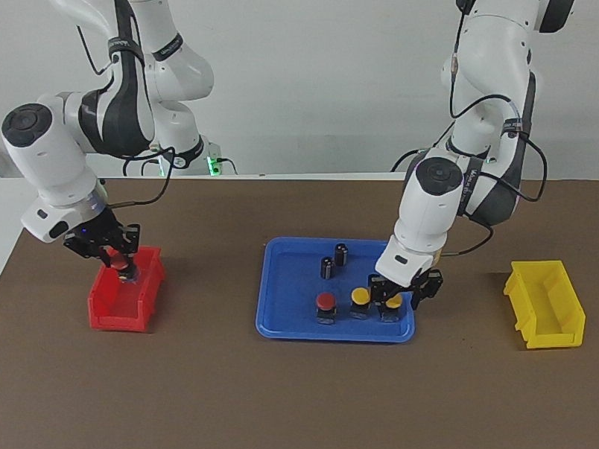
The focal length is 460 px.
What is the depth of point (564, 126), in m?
1.901
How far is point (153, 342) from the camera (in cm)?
95.6
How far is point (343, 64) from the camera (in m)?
1.638
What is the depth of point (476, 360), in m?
0.947
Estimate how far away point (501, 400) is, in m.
0.898
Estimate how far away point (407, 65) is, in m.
1.656
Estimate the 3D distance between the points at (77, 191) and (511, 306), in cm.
87.6
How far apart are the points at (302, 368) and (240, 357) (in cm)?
13.1
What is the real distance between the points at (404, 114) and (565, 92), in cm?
61.9
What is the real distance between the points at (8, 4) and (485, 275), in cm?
164.1
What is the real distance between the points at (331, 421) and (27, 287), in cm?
74.0
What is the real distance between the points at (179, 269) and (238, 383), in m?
0.320
